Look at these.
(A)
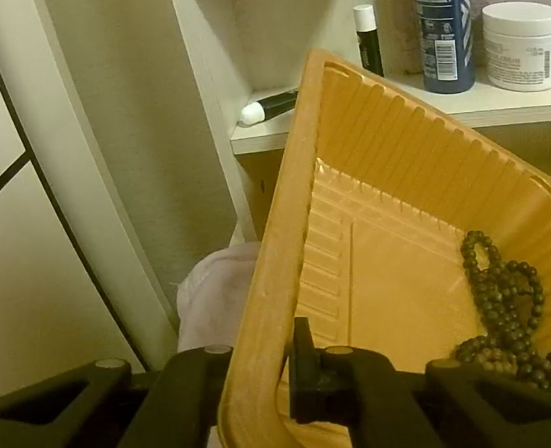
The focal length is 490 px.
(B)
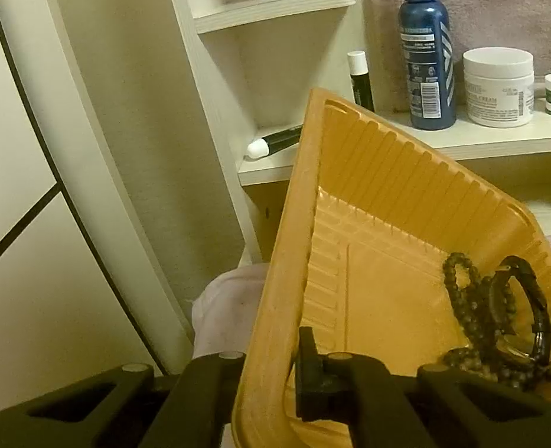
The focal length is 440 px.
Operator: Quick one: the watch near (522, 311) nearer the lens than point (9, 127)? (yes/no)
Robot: yes
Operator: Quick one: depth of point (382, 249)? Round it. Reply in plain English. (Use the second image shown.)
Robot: The distance from the camera to point (382, 249) is 30 cm.
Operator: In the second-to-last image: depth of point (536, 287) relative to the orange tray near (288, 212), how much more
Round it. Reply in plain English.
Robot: The depth of point (536, 287) exceeds that of the orange tray near (288, 212) by 12 cm.
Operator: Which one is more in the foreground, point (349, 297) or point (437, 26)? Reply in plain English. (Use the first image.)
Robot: Comparing point (349, 297) and point (437, 26), the smaller distance from the camera belongs to point (349, 297).
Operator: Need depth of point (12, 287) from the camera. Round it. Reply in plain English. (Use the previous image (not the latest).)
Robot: From where the picture was taken, point (12, 287) is about 40 cm away.
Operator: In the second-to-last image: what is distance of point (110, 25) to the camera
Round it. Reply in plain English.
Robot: Point (110, 25) has a depth from the camera of 40 cm.
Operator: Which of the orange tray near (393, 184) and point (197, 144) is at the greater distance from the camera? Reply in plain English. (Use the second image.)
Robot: Depth comparison of the orange tray near (393, 184) and point (197, 144): the farther is point (197, 144).
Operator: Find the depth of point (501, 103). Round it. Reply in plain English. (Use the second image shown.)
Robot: Looking through the camera, point (501, 103) is about 31 cm away.
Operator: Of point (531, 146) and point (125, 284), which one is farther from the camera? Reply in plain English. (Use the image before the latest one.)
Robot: For point (125, 284) versus point (531, 146), the deeper object is point (125, 284).
